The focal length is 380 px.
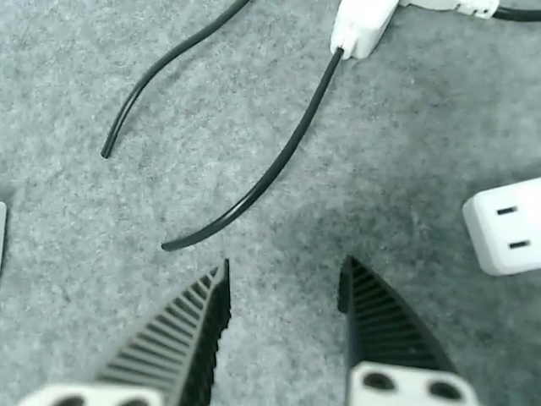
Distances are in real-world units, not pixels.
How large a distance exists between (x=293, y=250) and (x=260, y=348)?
0.138 feet

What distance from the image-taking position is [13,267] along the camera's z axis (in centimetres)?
19.6

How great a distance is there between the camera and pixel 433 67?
0.17 metres

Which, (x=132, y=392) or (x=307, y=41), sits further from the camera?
(x=307, y=41)

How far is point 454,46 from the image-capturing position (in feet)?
0.55

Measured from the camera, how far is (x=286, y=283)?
0.16m

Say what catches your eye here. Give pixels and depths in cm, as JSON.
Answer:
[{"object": "outlet socket", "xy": [506, 238], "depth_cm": 13.0}]

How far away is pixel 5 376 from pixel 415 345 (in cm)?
19.6

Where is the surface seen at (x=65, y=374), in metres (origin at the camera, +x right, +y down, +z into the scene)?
(-0.093, 0.078, 0.176)

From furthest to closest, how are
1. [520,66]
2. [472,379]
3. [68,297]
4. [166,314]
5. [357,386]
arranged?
[68,297] → [520,66] → [472,379] → [166,314] → [357,386]

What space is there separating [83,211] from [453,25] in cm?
19.6

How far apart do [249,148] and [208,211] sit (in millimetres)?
35

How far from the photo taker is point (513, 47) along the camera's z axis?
16.2 centimetres

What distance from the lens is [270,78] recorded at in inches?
7.27

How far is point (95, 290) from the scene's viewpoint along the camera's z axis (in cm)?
18.2

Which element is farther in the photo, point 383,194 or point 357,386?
point 383,194

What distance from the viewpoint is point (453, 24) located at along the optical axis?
171 millimetres

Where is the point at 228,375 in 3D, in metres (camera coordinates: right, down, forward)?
(-0.016, 0.071, 0.158)
